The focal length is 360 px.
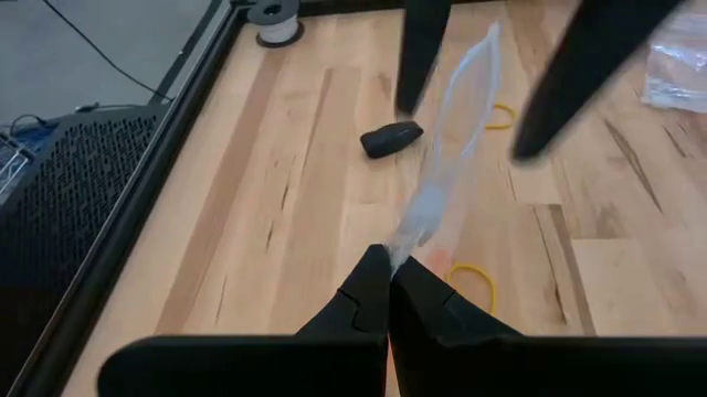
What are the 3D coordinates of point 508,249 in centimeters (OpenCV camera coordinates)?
(11.4, 3.6, 26.7)

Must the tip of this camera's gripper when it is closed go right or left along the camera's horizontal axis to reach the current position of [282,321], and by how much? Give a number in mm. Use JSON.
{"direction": "left", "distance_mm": 64}

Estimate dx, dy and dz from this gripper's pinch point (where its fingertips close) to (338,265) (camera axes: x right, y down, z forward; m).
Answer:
(-0.024, 0.030, 0.168)

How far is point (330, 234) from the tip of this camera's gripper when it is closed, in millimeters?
188

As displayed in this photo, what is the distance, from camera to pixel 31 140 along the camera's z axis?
1612 mm

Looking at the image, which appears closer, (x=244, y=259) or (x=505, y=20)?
(x=244, y=259)

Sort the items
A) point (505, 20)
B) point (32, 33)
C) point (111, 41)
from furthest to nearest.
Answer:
point (32, 33)
point (111, 41)
point (505, 20)

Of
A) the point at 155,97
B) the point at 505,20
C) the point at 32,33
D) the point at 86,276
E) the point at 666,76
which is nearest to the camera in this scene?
the point at 86,276

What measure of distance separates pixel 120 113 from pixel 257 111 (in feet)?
1.503

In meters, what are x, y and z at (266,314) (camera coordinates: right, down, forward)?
(-0.066, 0.083, 0.262)

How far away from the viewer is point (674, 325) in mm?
223

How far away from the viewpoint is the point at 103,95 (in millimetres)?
1846

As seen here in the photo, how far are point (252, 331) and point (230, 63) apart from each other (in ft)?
1.154

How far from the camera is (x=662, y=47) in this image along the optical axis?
37.0 cm

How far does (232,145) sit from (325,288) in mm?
193

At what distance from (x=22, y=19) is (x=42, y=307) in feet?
10.442

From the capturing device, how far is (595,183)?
28.9 centimetres

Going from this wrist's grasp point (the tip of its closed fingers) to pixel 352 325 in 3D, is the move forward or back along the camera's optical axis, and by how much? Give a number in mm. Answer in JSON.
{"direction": "back", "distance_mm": 50}

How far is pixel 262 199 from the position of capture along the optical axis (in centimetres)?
32.6

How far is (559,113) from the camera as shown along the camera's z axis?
0.262ft

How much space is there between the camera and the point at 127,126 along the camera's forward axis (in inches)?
25.89

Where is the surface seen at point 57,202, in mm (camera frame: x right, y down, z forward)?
(-479, 1, 568)

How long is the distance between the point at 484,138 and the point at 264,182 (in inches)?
8.25

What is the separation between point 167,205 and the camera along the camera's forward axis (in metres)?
0.336

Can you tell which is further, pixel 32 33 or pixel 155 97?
pixel 32 33

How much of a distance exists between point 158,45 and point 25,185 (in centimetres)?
180.2

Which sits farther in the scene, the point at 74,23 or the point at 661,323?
the point at 74,23
